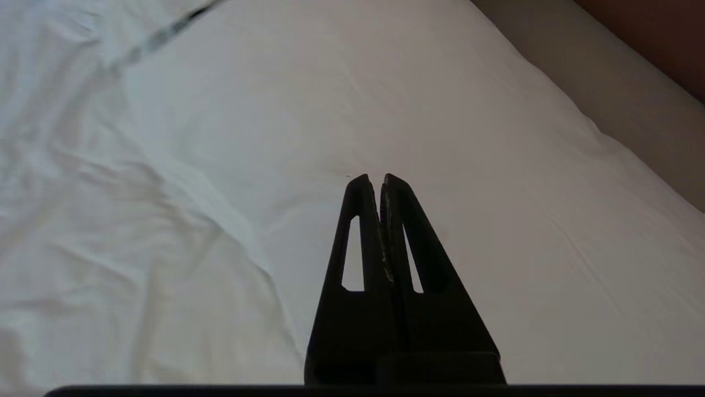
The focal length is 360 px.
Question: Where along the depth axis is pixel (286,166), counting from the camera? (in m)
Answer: 0.266

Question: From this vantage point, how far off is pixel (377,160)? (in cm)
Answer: 24.5

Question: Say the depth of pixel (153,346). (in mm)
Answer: 345

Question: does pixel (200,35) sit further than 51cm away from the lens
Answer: No.

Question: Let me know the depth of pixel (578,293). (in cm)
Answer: 20.3

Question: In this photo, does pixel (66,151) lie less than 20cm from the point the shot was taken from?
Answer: No.

